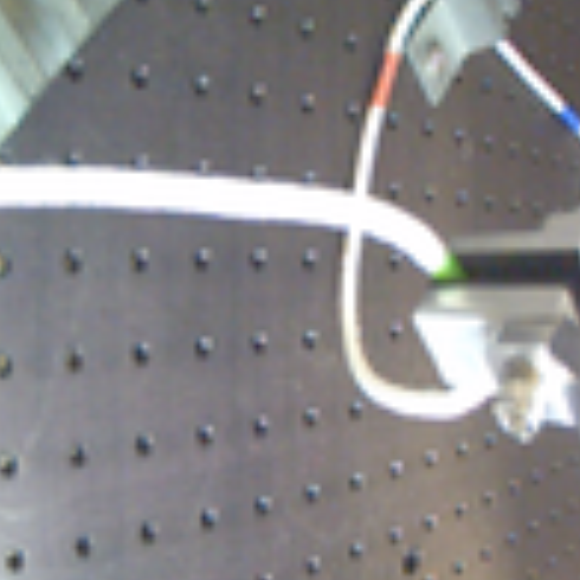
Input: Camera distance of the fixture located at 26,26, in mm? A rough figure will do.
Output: 176 millimeters
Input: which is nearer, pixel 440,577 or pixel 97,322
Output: pixel 97,322
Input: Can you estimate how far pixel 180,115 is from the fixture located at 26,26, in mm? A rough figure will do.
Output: 75 millimeters
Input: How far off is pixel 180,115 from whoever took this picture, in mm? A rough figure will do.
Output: 241 millimeters
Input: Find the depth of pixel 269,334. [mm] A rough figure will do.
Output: 266 millimeters
